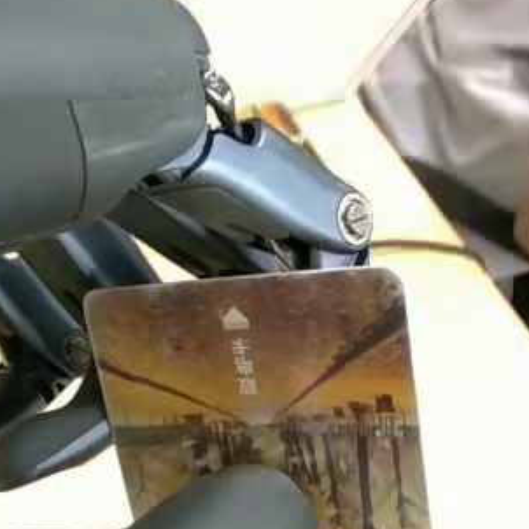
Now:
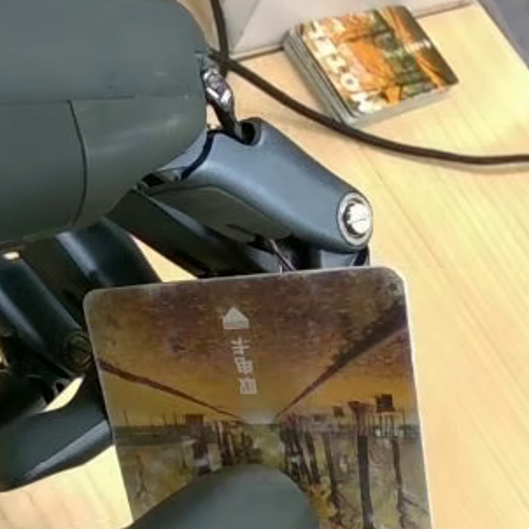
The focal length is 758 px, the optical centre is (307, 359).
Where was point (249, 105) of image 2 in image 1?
hidden
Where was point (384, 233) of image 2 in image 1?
hidden
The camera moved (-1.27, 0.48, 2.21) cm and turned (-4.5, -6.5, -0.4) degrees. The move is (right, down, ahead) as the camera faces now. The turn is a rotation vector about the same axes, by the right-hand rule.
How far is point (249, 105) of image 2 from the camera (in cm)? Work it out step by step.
In image 1: hidden, so can't triangulate
Estimated depth ≈ 33.6 cm
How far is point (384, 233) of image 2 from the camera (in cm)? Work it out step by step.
In image 1: hidden, so can't triangulate
Estimated depth ≈ 34.4 cm
